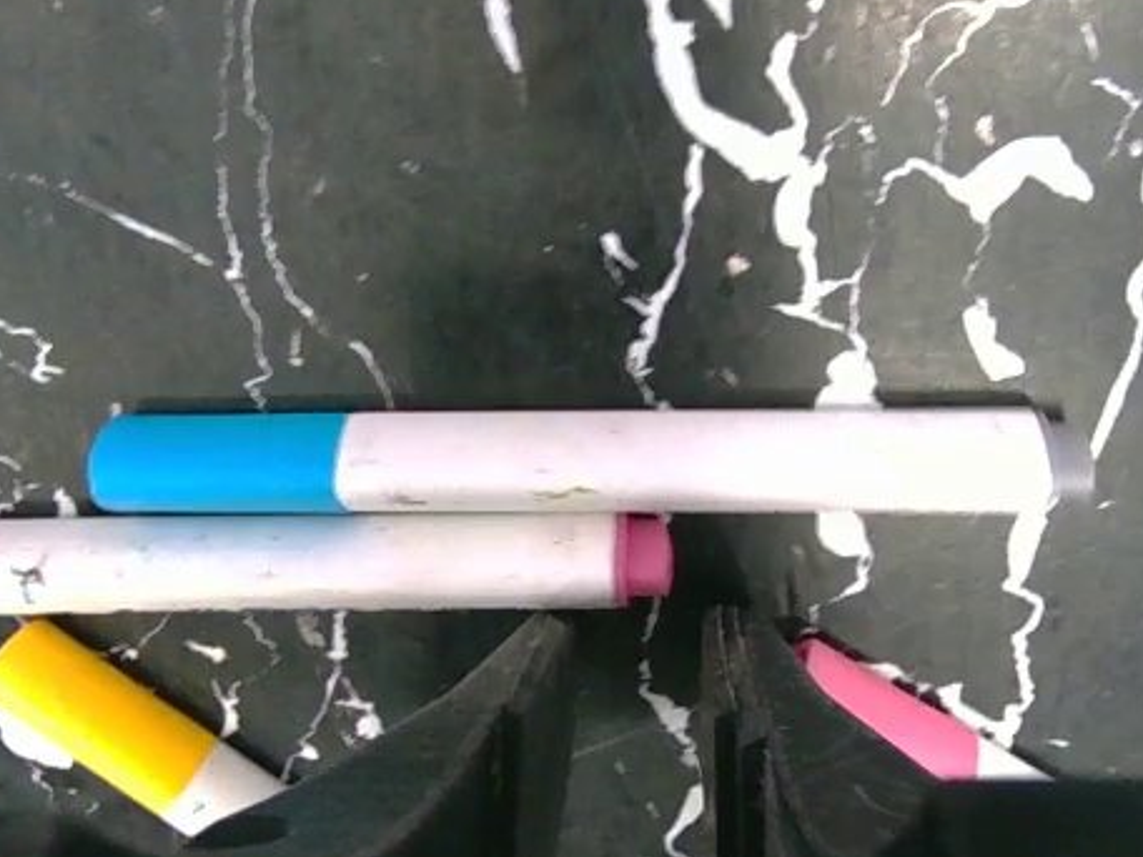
[request] please estimate depth for the pink cap near (645, 542)
Report lengths in inches. Round it.
[reply] 5 in
[request] Please tell me how long the yellow cap near (41, 680) is. Report lengths in inches. Round it.
[reply] 1 in
[request] At what distance from the camera does the yellow cap near (41, 680) appear (inches)? Round it.
[reply] 6 in
